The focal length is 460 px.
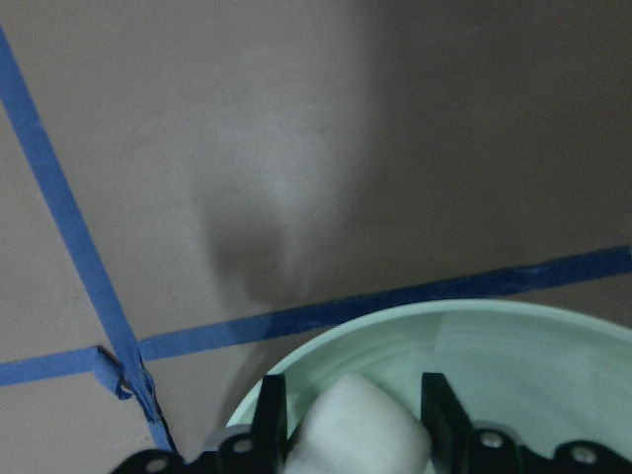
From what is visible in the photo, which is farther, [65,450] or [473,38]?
[65,450]

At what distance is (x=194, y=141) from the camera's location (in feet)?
0.47

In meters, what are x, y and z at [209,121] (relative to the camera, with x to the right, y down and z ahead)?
(-0.033, -0.036, 0.140)

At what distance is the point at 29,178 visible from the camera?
0.15 metres

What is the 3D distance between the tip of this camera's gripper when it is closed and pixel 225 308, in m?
0.06

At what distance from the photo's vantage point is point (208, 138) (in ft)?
0.47

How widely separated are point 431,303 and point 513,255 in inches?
1.21

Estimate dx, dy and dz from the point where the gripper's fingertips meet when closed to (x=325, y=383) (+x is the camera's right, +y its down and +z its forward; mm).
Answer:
(-10, -9, -8)

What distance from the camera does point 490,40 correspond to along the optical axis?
0.422ft

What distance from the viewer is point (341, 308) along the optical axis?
158 millimetres

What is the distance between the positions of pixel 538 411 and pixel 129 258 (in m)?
0.15

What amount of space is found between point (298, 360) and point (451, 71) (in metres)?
0.10

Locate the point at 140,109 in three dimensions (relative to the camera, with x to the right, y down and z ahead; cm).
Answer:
(-5.4, -4.0, 14.0)

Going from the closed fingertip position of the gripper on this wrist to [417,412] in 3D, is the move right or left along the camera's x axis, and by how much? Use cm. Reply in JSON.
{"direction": "right", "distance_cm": 2.2}

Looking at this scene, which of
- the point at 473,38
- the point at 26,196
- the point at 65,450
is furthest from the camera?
the point at 65,450

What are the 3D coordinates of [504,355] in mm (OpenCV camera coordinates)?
(62, 39, 153)

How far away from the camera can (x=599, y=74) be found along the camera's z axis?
0.426ft

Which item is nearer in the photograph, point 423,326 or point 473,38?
point 473,38

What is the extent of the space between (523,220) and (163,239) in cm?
11.7

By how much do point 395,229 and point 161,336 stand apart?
9.2 cm

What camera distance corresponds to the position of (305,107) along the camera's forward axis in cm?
13.7

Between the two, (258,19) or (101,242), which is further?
(101,242)

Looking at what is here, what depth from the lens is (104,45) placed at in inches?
5.28

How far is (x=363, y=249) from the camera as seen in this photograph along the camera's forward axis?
0.494 ft

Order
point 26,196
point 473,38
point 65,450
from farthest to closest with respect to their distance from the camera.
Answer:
point 65,450
point 26,196
point 473,38

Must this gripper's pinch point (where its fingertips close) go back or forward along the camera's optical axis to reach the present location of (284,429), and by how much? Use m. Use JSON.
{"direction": "back", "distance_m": 0.022}

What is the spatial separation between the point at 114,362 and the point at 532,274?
0.15 metres
